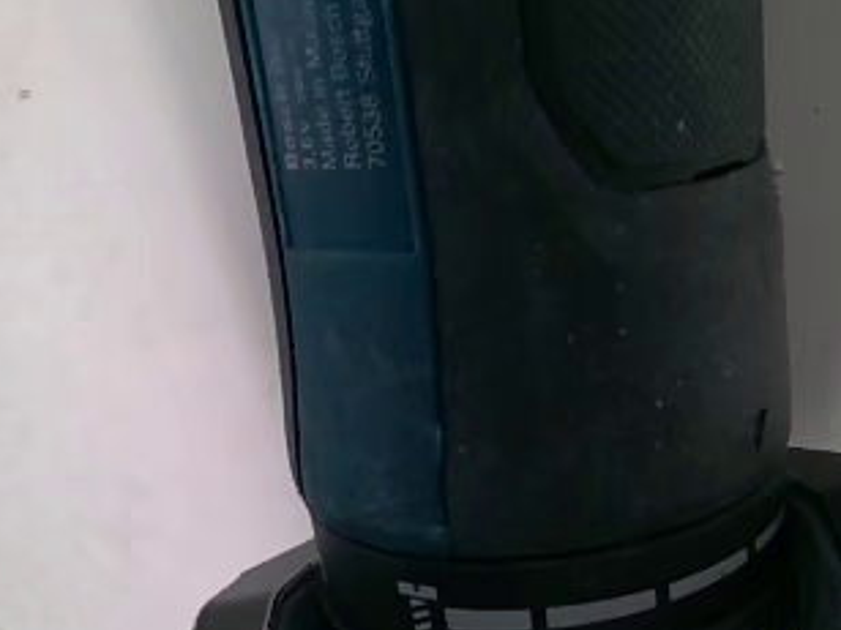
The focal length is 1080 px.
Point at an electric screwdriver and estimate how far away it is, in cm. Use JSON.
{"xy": [495, 15], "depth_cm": 6.2}
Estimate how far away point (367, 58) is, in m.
0.064
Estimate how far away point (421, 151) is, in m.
0.065
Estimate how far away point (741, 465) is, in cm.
7.5
